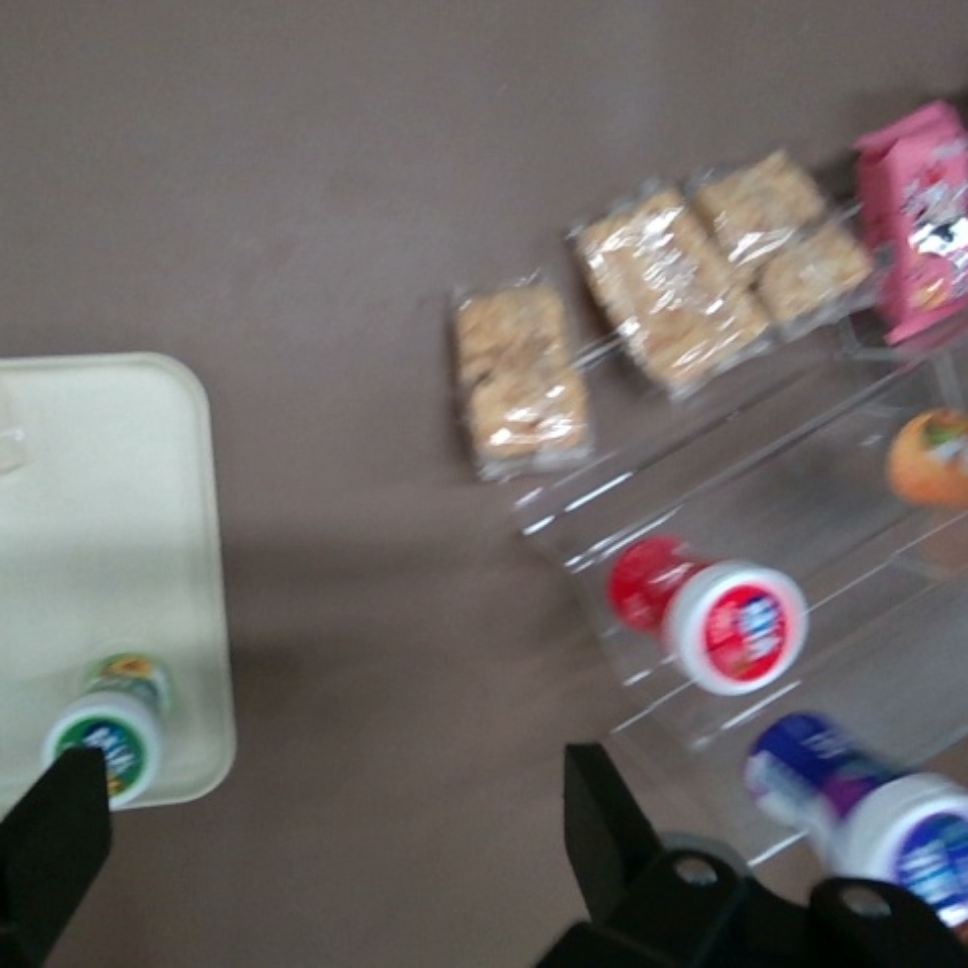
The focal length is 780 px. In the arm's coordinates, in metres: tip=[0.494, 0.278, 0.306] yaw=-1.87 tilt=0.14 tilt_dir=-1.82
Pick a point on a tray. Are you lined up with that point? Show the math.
Tray: at (41, 525)
Going straight down, the gripper lands at: (304, 512)
Gap right in the picture ~ -0.150 m
Gap up in the picture ~ 0.000 m
Picture right, in the arm's axes = (cos(yaw), sin(yaw)) = (cos(-1.87), sin(-1.87)) = (-0.295, -0.956)
Picture up, in the arm's axes = (-sin(yaw), cos(yaw)) = (0.956, -0.295)
Move = gap right * picture right + gap up * picture up = -0.150 * (-0.295, -0.956) + 0.000 * (0.956, -0.295) = (0.044, 0.143) m
Goal = tip + move = (0.494, 0.278) + (0.044, 0.143) = (0.538, 0.421) m
Distance to move = sqrt(0.044**2 + 0.143**2) = 0.150 m
Lined up (within 0.02 m)? 0.150 >= 0.02, so no
